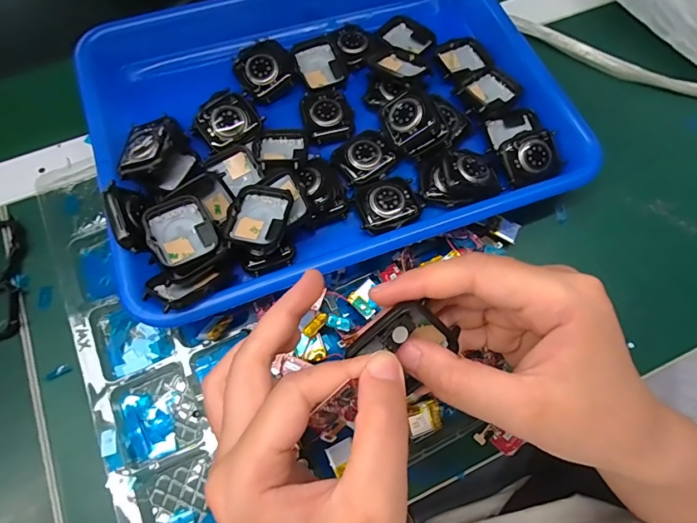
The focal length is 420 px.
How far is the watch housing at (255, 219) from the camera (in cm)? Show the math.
Endpoints: (277, 188), (258, 254)
Actual span ≈ 4.3 cm
Span in pixels = √((277 - 258)² + (254 - 188)²) = 69 px
Distance from the camera = focal length × actual span / span in pixels = 420 × 4.3 / 69 = 26.2 cm
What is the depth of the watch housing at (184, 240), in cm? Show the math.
Endpoints: (153, 206), (184, 276)
Actual span ≈ 4.7 cm
Span in pixels = √((184 - 153)² + (276 - 206)²) = 77 px
Distance from the camera = focal length × actual span / span in pixels = 420 × 4.7 / 77 = 25.6 cm
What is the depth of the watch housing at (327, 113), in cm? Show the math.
Endpoints: (327, 90), (327, 144)
Actual span ≈ 4.0 cm
Span in pixels = 144 - 90 = 54 px
Distance from the camera = focal length × actual span / span in pixels = 420 × 4.0 / 54 = 31.1 cm
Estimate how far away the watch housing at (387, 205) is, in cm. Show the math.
Endpoints: (360, 217), (416, 196)
Actual span ≈ 4.1 cm
Span in pixels = √((416 - 360)² + (217 - 196)²) = 60 px
Distance from the camera = focal length × actual span / span in pixels = 420 × 4.1 / 60 = 28.7 cm
